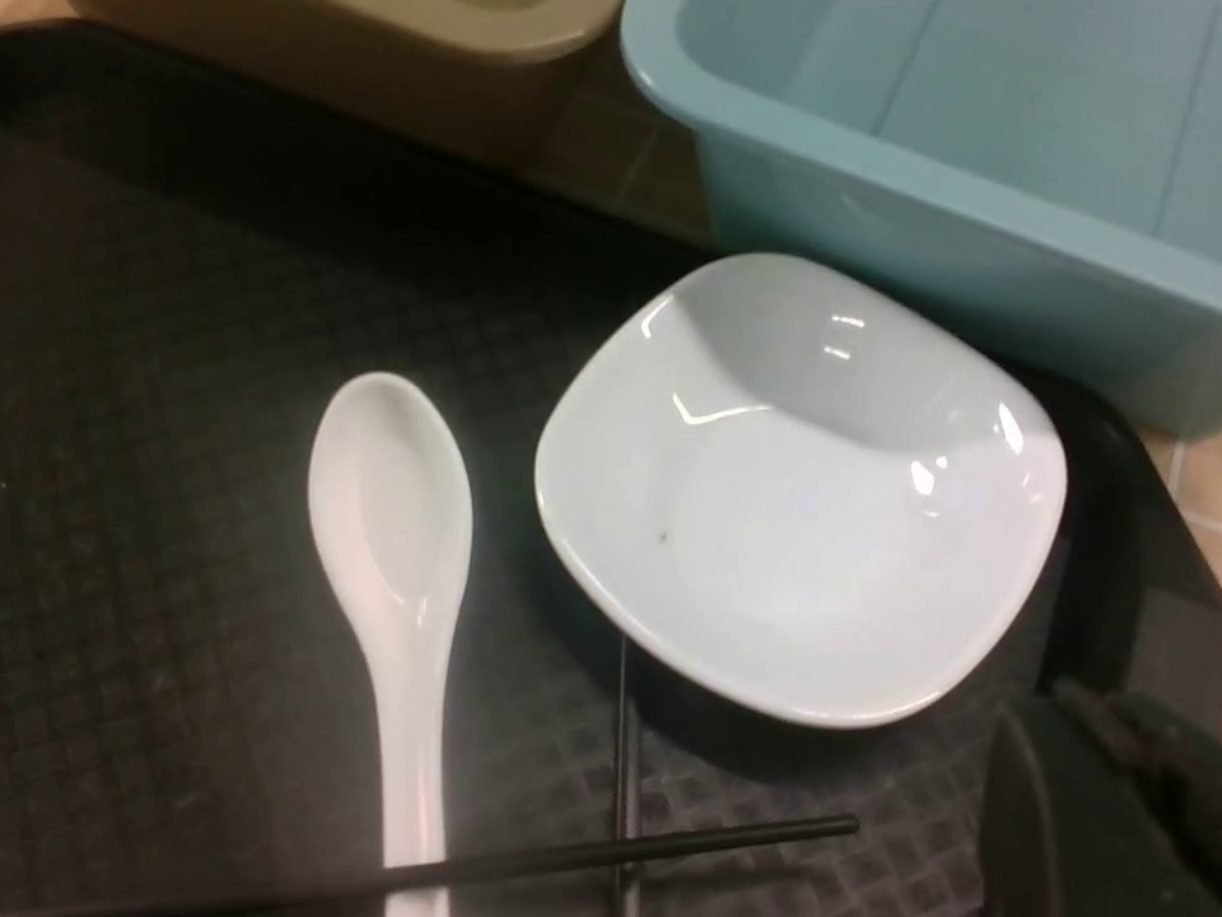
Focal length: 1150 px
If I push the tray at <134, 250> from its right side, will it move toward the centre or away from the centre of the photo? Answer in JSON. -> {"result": "away from the centre"}
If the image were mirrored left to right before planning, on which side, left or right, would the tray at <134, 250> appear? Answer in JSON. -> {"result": "right"}
